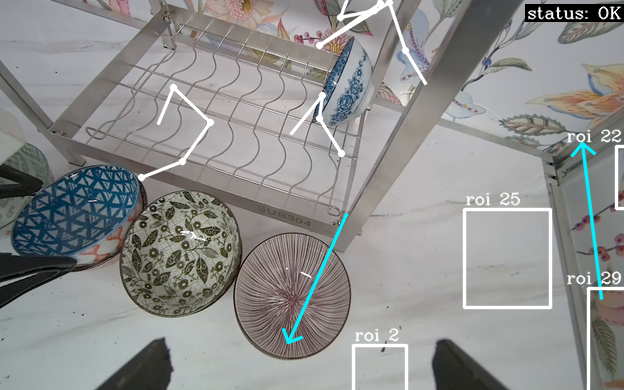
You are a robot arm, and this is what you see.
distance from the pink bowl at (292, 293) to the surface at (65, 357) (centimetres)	24.2
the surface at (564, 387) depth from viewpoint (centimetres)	32.7
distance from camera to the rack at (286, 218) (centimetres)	32.2
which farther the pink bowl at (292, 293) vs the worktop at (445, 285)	worktop
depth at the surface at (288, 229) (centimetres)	36.8
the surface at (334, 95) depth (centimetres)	34.4
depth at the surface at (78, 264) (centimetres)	24.6
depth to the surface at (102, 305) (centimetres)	29.1
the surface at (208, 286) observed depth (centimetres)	28.7
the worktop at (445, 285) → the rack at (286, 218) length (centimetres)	22.8
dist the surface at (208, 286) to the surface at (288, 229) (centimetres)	12.4
